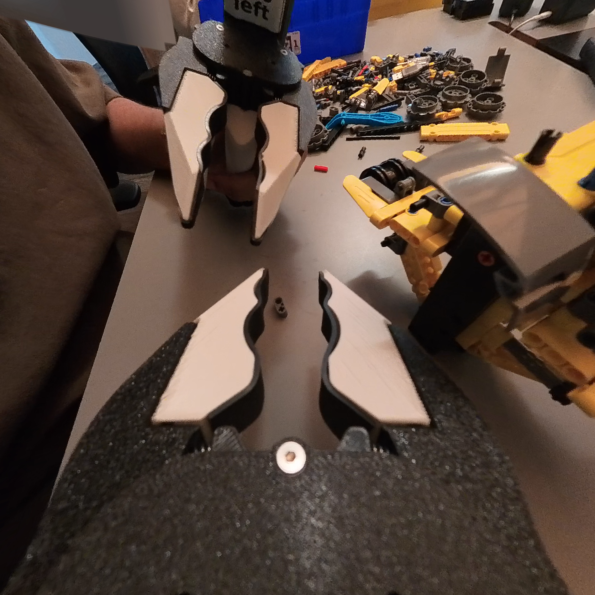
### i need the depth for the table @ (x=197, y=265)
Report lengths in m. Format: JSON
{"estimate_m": 0.241}

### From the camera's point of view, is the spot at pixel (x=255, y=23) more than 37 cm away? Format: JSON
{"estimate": false}

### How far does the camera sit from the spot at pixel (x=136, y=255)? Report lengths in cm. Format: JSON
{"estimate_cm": 25.9}

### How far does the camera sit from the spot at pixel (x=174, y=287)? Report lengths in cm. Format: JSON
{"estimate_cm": 23.0}

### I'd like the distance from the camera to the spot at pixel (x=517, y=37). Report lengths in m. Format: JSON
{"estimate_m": 0.431}

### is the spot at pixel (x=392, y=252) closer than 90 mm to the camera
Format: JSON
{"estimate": false}

